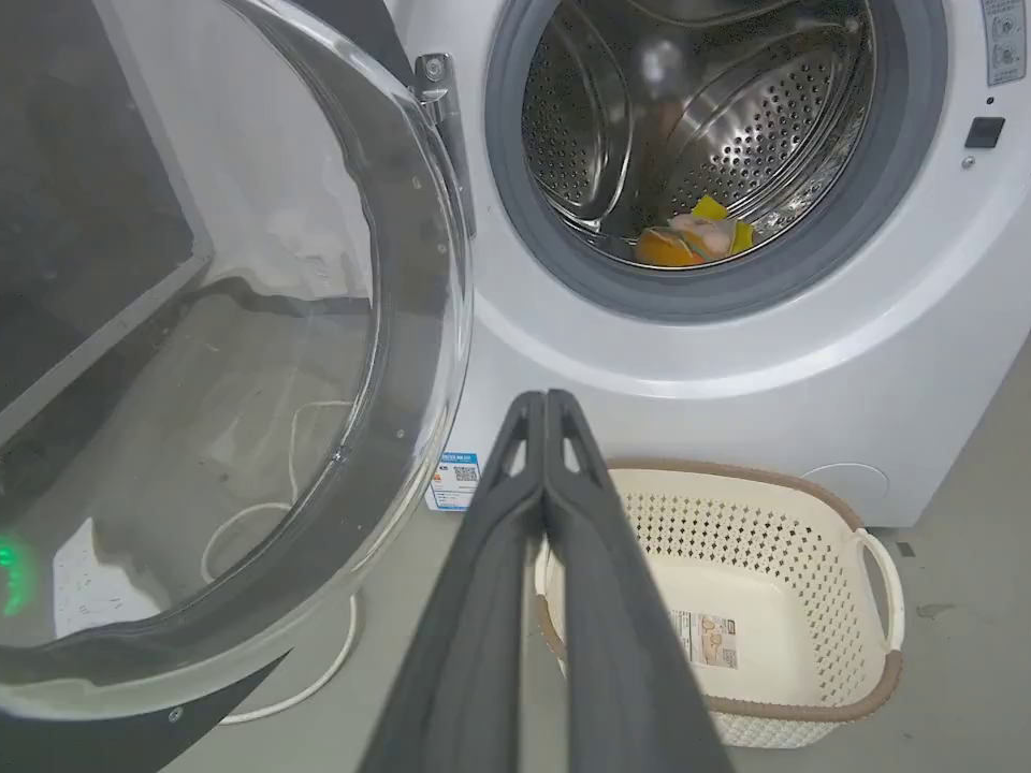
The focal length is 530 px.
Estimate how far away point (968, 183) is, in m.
0.404
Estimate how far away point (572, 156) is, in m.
0.785
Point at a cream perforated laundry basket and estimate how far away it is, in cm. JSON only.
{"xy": [753, 540], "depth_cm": 60.8}
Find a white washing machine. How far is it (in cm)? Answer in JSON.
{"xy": [901, 130], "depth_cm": 38.6}
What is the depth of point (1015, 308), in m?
0.444
